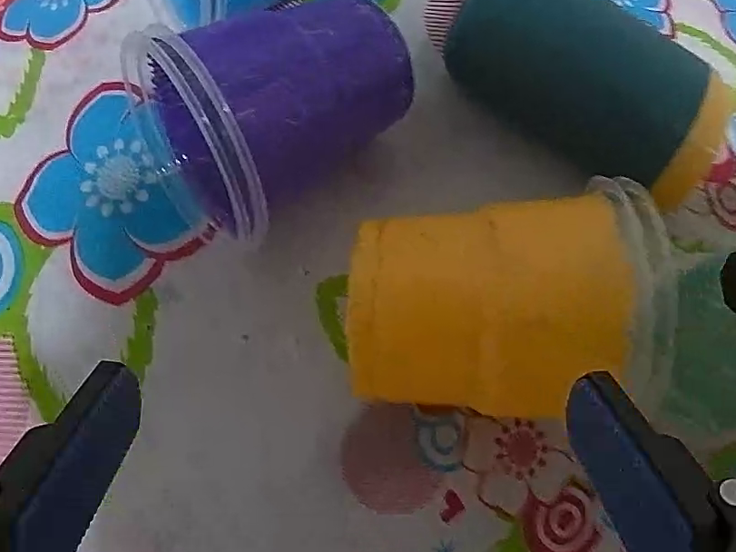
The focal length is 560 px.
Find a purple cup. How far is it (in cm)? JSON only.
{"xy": [255, 106], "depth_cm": 14.4}
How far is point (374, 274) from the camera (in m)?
0.138
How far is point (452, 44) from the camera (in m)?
0.199
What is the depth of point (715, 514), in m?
0.061
